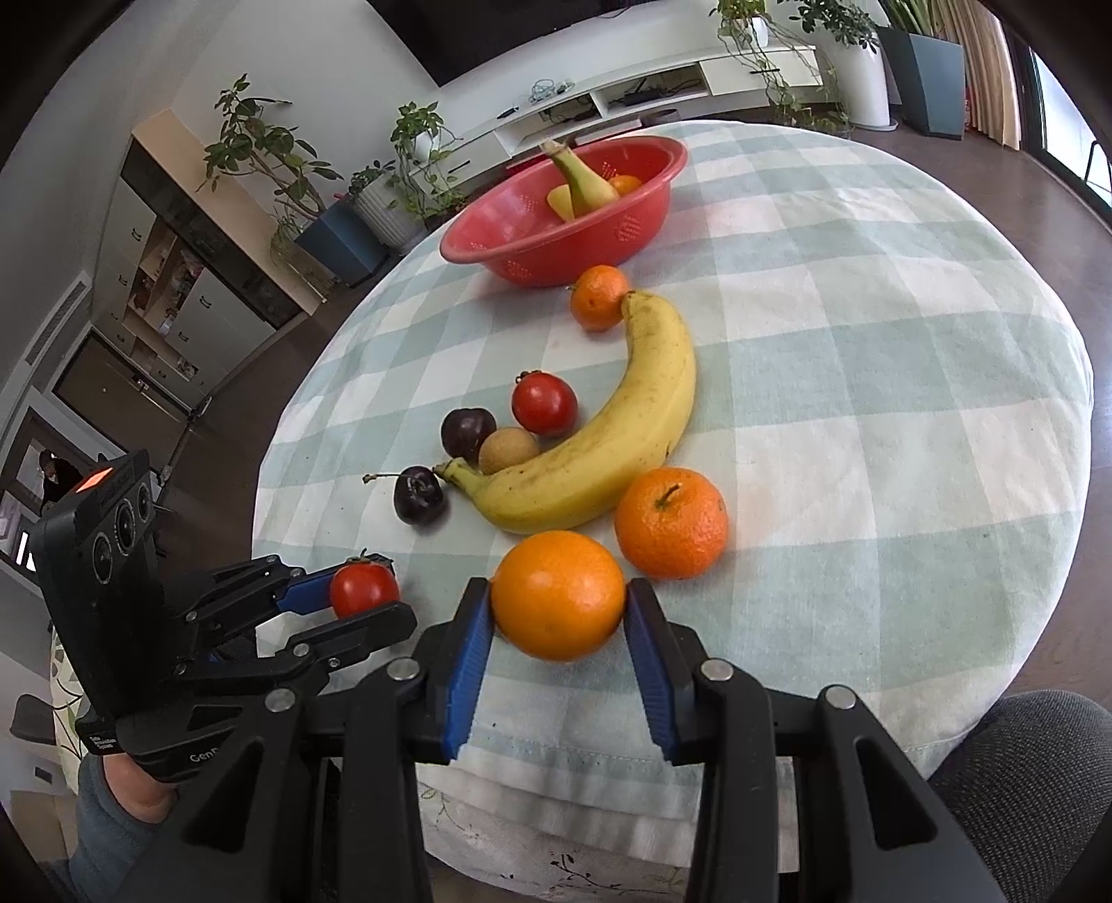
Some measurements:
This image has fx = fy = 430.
Answer farther or closer: relative to the camera, which way must the red plastic colander bowl at x=511, y=230 move to reach the orange at x=557, y=587? Format: JSON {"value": "closer"}
Does the width of the orange at x=557, y=587 fall short of 10mm? Format: JSON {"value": false}
To reach the long yellow banana at x=581, y=478 in this image, which way should the red plastic colander bowl at x=511, y=230 go vertically? Format: JSON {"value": "down"}
For the red plastic colander bowl at x=511, y=230 to reach the orange at x=557, y=587, which vertical direction in the image does it need to move? Format: JSON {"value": "down"}
